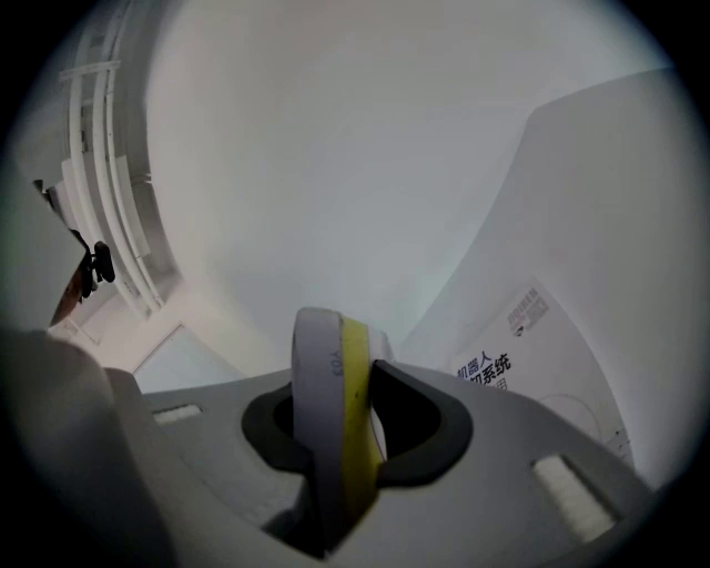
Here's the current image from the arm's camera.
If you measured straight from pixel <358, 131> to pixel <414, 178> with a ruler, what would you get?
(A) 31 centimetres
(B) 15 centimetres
B
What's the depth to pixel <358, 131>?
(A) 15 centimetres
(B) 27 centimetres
B
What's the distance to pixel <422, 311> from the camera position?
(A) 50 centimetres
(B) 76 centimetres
A
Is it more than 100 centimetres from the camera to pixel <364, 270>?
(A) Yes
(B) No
B
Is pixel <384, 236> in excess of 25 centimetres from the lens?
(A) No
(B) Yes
B
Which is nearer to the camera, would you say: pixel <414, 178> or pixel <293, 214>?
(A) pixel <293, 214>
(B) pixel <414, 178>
B
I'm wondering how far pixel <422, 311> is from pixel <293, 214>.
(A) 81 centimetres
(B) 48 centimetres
B
